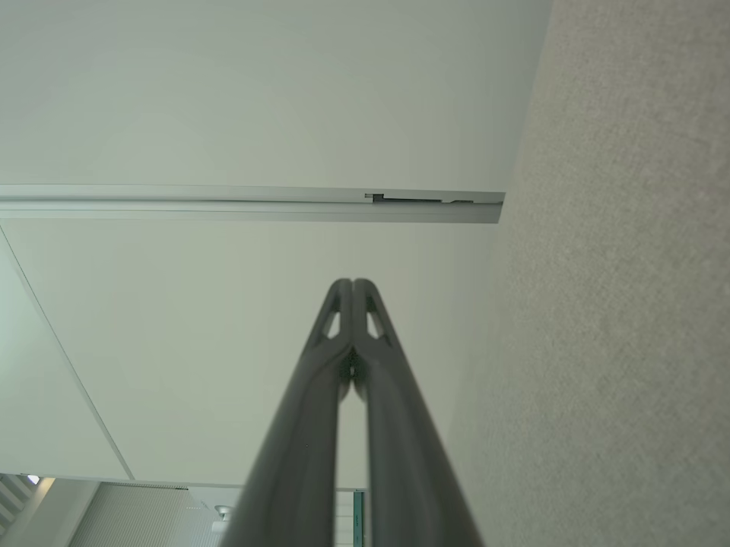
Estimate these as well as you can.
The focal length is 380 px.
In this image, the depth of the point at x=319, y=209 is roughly 71.9 centimeters.
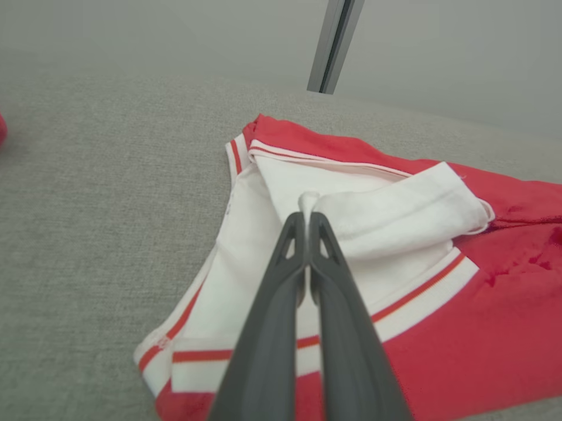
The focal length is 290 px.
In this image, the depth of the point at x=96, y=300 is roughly 13.8 centimeters.
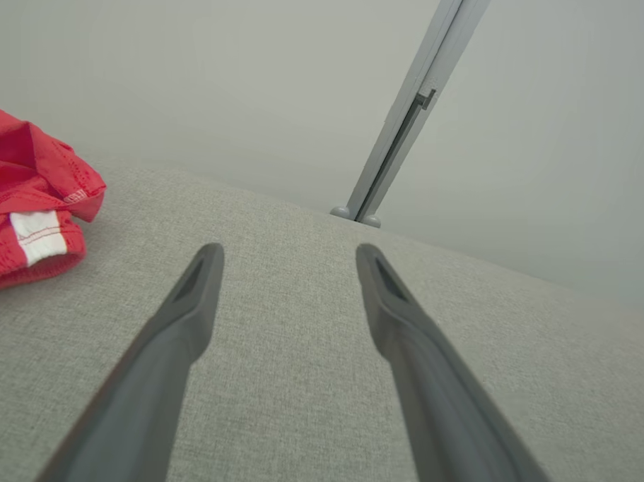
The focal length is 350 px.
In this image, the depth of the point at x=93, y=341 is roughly 19.3 centimeters.
